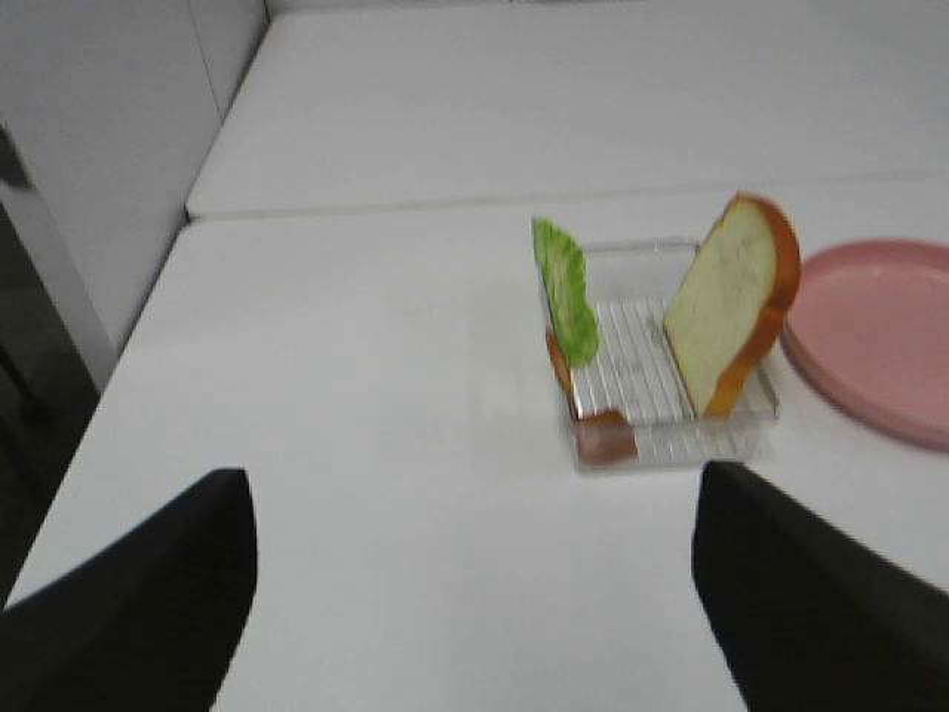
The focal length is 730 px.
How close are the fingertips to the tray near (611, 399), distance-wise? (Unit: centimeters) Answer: 42.9 centimeters
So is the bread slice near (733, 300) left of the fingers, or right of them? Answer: right
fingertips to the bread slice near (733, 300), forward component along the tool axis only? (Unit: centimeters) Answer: 35.4 centimeters
